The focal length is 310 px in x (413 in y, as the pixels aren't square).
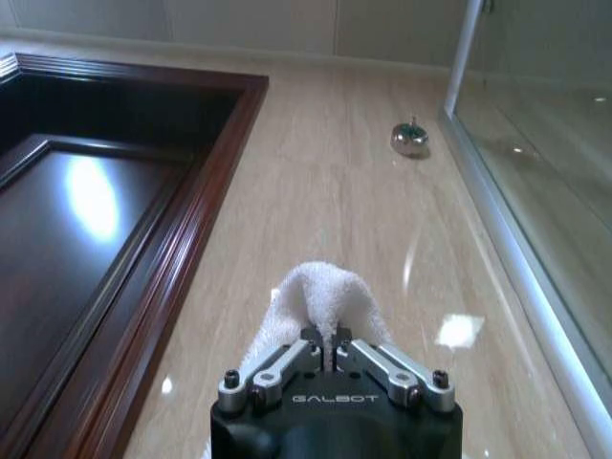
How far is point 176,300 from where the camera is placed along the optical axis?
0.427m

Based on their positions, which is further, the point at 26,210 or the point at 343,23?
the point at 343,23

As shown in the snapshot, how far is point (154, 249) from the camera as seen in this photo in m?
0.654

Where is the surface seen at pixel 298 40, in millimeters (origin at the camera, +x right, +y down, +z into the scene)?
(-38, -539, 1148)

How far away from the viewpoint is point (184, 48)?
119.1 centimetres

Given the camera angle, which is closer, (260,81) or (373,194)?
(373,194)

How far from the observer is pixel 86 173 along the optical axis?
0.838 metres

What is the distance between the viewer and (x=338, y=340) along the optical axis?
0.195m

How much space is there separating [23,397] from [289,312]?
49.3 cm

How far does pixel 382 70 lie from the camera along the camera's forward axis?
45.03 inches

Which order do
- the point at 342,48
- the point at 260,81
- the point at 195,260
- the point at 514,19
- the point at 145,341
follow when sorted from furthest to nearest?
the point at 342,48 > the point at 260,81 > the point at 514,19 > the point at 195,260 > the point at 145,341

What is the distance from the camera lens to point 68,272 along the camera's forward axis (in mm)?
615

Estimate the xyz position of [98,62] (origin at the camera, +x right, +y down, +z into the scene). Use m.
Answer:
(-0.683, -0.420, 1.004)

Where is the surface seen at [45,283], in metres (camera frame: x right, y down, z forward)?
(-0.508, 0.070, 0.594)

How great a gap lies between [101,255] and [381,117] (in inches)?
29.23

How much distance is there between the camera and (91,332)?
20.87 inches

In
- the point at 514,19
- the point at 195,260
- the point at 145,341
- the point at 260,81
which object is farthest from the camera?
the point at 260,81

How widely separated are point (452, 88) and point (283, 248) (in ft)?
2.023

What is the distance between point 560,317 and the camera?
1.369 ft

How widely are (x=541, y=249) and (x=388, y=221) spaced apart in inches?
9.53

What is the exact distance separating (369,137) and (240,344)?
1.830 ft

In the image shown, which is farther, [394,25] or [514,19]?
[394,25]

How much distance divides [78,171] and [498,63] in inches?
42.49
